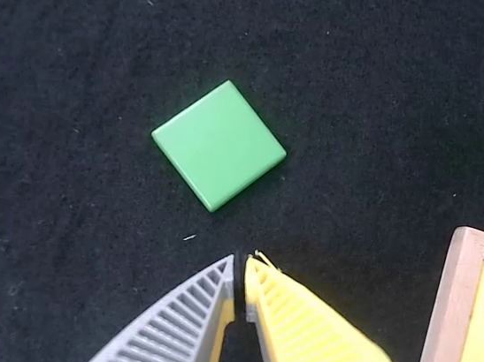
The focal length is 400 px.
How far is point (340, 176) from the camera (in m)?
0.155
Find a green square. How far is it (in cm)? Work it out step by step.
Position in the image: (219, 144)
Opposite edges: (189, 106), (249, 184)
Size in pixels = √((249 − 189)² + (184 − 106)²) = 98 px
True size ≈ 3.5 cm
Depth = focal length × true size / size in pixels = 400 × 3.5 / 98 = 14.3 cm
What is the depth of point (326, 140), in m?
0.156
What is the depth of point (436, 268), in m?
0.154
